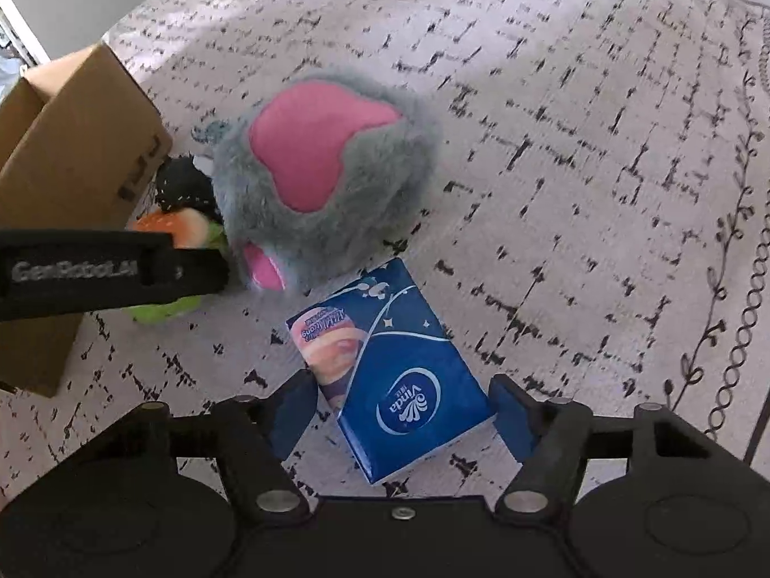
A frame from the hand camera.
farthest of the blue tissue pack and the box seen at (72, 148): box
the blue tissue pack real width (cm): 4.2
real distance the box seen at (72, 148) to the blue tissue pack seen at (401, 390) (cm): 21.9
